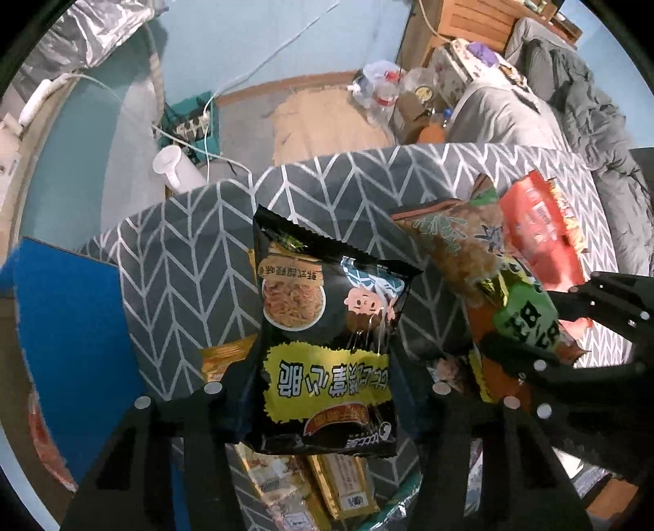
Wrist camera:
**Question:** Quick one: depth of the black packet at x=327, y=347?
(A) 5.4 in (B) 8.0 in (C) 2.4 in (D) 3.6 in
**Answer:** D

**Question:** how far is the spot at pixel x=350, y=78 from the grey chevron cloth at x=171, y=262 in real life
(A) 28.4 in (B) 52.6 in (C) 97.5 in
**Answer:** B

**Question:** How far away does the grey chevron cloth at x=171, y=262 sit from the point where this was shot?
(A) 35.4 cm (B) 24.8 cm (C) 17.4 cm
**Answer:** C

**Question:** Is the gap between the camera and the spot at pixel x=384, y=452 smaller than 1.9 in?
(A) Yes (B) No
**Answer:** B

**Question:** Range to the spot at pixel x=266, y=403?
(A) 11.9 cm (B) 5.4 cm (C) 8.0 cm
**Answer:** C

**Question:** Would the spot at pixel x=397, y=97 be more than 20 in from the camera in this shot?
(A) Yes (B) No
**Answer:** A

